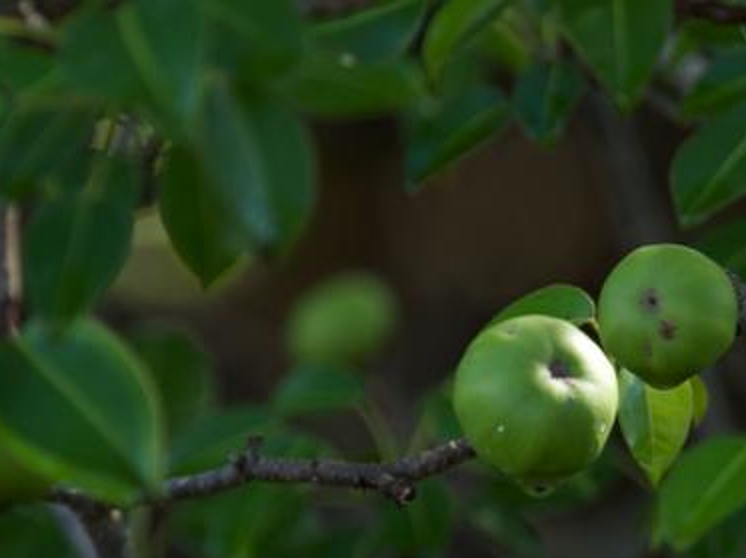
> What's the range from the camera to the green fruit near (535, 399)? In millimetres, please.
That's 692 mm.
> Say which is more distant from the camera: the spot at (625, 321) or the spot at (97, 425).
The spot at (625, 321), I'd say.
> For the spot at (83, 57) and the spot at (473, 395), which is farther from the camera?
The spot at (473, 395), by depth.
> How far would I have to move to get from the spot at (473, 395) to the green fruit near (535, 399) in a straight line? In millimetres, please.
The distance is about 20 mm.
